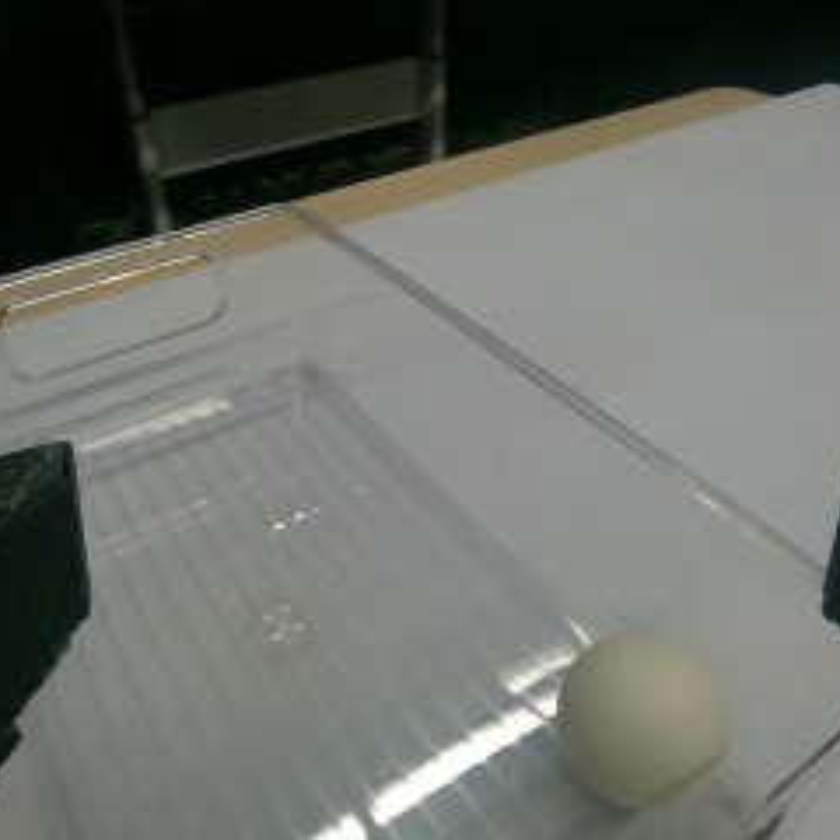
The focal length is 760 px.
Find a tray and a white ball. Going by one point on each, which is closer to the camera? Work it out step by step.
Tray: pixel (386, 523), depth ≈ 27.6 cm
White ball: pixel (642, 722), depth ≈ 17.3 cm
Depths: 17.3 < 27.6
Closer to the camera: white ball
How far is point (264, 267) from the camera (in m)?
0.34
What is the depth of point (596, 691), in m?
0.18
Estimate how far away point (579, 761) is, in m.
0.18
